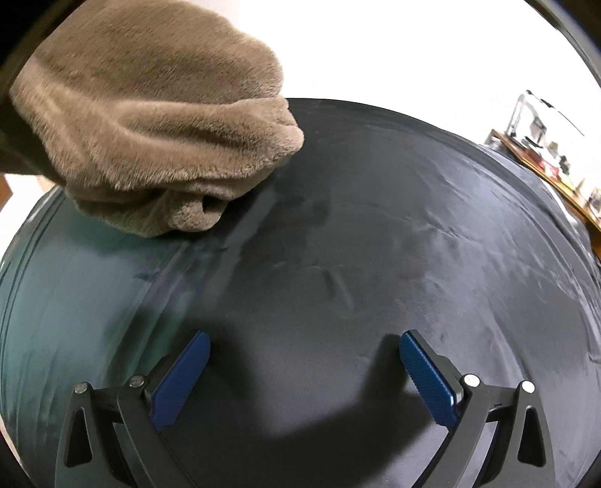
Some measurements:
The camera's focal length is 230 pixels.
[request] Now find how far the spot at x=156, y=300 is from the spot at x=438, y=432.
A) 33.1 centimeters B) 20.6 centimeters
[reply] B
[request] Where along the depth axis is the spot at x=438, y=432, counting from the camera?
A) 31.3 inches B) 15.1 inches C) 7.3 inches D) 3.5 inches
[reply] D
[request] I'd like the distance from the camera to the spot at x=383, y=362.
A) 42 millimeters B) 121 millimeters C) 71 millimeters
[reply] B
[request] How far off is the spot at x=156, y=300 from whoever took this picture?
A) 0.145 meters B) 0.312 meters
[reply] A
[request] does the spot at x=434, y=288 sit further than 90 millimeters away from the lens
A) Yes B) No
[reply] A
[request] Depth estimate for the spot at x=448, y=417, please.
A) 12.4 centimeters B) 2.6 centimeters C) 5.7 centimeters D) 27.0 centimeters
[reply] C
